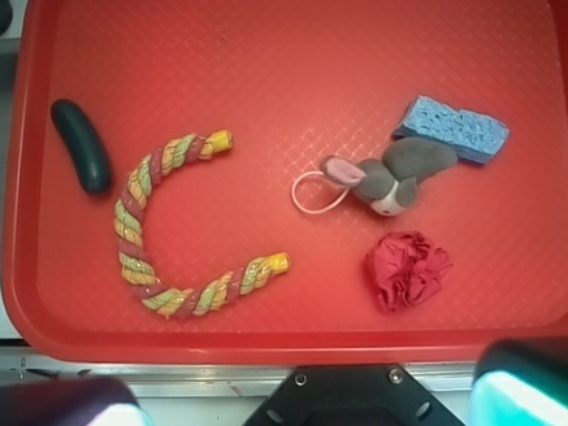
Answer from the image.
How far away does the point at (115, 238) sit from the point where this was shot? 29.3 centimeters
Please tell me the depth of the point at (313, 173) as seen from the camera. 29.0 centimeters
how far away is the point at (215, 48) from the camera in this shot 31.2 centimeters
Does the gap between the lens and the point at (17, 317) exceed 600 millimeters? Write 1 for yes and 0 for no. 0
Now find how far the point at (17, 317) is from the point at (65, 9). 22.6 centimeters
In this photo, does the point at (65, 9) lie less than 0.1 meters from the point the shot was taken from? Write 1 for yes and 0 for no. 0
